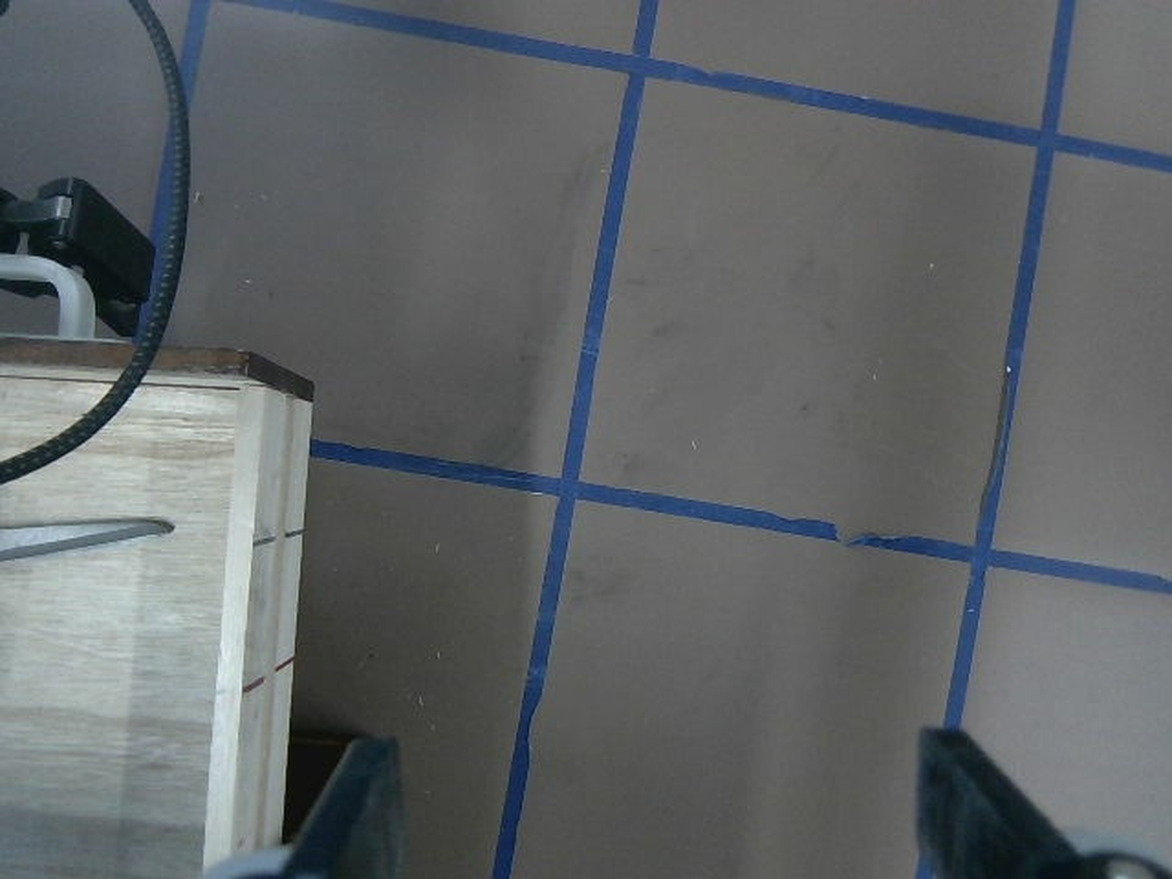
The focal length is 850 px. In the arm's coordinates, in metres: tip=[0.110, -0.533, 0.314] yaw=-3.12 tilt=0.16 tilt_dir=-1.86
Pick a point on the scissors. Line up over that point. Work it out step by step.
Scissors: pixel (26, 541)
Where the gripper would land: (589, 574)
Error right in the image ≈ -0.236 m
Error up in the image ≈ 0.030 m
Image right, in the arm's axes = (cos(yaw), sin(yaw)) = (cos(-3.12), sin(-3.12)) = (-1.000, -0.022)
Image up, in the arm's axes = (-sin(yaw), cos(yaw)) = (0.022, -1.000)
Move = error right × image right + error up × image up = -0.236 × (-1.000, -0.022) + 0.030 × (0.022, -1.000) = (0.237, -0.025) m
Target = tip + move = (0.110, -0.533) + (0.237, -0.025) = (0.347, -0.558) m
Distance to move = √(0.237² + (-0.025)²) = 0.238 m
Lined up before the move (within 0.02 m)? 0.238 ≥ 0.02, so no
